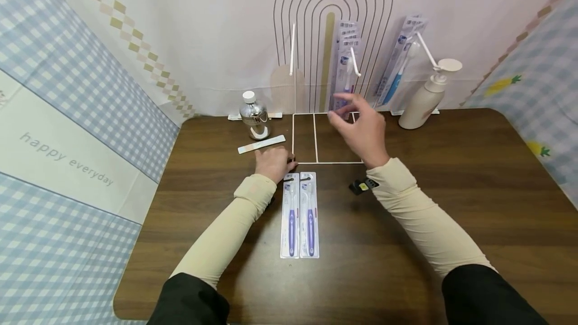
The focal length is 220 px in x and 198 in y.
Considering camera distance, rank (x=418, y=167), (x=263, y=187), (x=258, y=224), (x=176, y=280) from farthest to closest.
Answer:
1. (x=418, y=167)
2. (x=258, y=224)
3. (x=263, y=187)
4. (x=176, y=280)

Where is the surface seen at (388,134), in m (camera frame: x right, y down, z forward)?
(0.305, -0.095, 0.649)

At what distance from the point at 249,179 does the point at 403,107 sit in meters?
0.539

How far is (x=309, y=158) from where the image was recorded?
60.1 centimetres

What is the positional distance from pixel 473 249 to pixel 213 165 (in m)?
0.589

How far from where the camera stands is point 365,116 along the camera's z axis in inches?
15.00

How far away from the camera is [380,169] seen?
36.3 cm

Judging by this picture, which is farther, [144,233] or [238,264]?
[144,233]

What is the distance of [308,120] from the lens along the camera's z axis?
682mm

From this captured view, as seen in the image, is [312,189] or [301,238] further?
[312,189]

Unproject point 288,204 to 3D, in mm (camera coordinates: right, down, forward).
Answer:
(2, 113, 531)

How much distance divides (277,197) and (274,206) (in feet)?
0.093

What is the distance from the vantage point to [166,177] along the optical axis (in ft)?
2.003

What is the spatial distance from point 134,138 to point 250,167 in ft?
0.936

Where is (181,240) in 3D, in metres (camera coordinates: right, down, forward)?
(-0.244, 0.200, 0.498)

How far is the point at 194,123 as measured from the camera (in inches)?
28.60

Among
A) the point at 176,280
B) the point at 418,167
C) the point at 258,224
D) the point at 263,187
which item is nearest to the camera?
the point at 176,280

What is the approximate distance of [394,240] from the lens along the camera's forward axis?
1.561 feet

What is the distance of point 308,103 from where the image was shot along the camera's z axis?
0.669 m

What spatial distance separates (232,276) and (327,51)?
0.605 m

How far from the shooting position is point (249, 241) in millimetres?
490

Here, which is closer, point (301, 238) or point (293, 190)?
point (301, 238)

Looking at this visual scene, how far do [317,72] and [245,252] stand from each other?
0.525 metres
